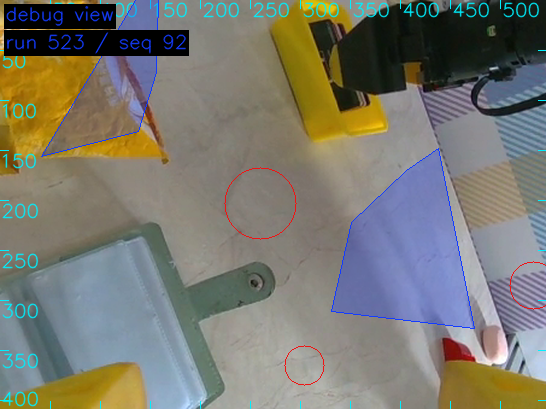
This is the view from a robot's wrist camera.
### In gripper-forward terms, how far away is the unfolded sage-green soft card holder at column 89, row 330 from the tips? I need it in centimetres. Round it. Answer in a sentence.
The unfolded sage-green soft card holder at column 89, row 330 is 10 centimeters ahead.

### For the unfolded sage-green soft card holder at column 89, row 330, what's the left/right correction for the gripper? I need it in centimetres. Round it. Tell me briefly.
About 9 centimeters to the left, I think.

